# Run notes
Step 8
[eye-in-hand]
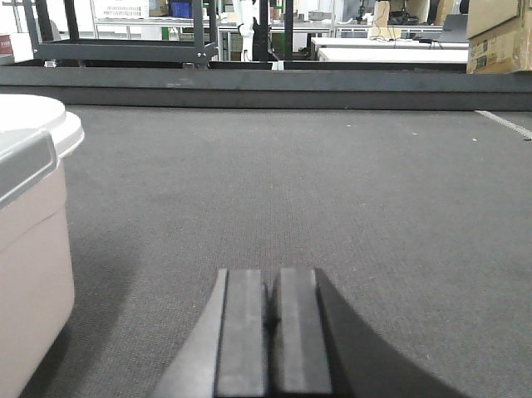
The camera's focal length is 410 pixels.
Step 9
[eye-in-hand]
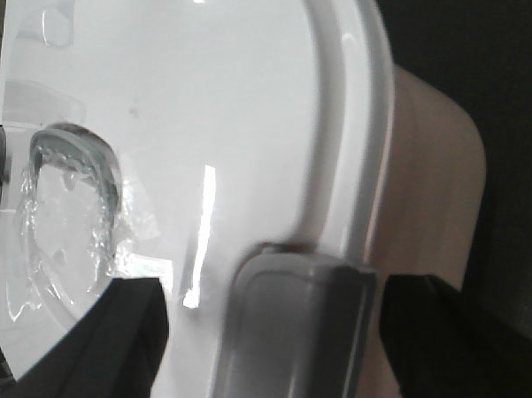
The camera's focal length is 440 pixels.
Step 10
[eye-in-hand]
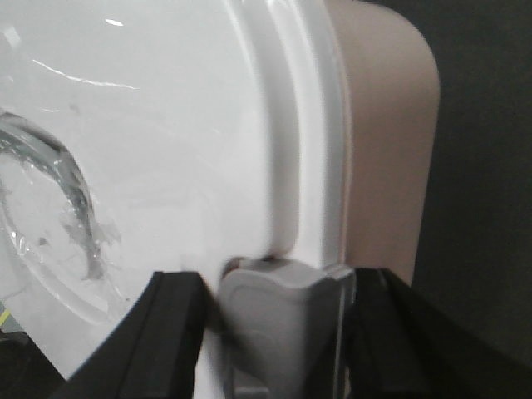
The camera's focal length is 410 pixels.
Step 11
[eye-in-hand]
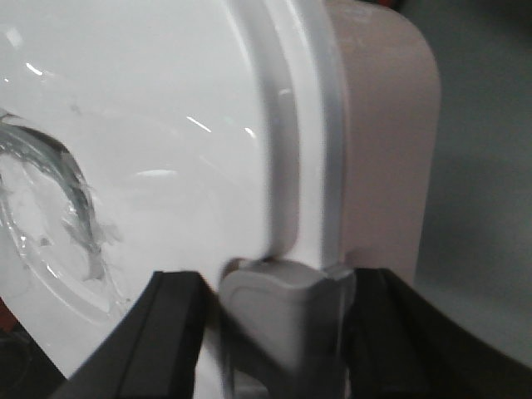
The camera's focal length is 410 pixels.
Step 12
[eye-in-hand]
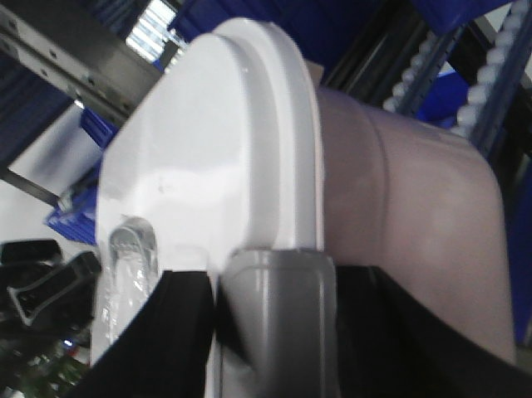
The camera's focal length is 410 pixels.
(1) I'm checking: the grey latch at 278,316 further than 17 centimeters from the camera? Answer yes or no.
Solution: No
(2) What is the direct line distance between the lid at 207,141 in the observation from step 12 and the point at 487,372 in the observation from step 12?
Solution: 9.7 centimeters
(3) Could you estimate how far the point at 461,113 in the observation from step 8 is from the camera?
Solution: 96.3 centimeters
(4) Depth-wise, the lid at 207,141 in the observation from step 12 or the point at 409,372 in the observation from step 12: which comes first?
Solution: The point at 409,372 in the observation from step 12
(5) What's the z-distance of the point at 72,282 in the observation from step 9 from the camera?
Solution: 21.8 centimeters
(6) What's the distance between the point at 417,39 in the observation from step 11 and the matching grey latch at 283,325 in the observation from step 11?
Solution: 7.5 centimeters
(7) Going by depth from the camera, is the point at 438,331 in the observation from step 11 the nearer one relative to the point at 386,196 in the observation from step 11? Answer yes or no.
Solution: Yes
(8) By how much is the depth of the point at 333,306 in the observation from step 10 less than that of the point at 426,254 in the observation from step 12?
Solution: 4.8 centimeters
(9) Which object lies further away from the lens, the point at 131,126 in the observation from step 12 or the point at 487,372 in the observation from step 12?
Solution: The point at 131,126 in the observation from step 12
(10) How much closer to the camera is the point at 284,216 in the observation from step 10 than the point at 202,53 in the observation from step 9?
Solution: 3.9 centimeters
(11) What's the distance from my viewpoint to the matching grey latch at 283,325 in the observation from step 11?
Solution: 9.0 centimeters
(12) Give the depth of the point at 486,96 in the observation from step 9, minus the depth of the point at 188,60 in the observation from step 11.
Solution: 12.2 centimeters
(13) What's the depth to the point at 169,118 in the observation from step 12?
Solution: 16.5 centimeters
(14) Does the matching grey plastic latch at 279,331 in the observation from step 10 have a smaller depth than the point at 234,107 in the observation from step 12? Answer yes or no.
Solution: Yes
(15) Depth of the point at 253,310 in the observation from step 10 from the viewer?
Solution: 9.8 centimeters
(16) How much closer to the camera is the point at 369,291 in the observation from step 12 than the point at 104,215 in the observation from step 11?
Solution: 4.2 centimeters
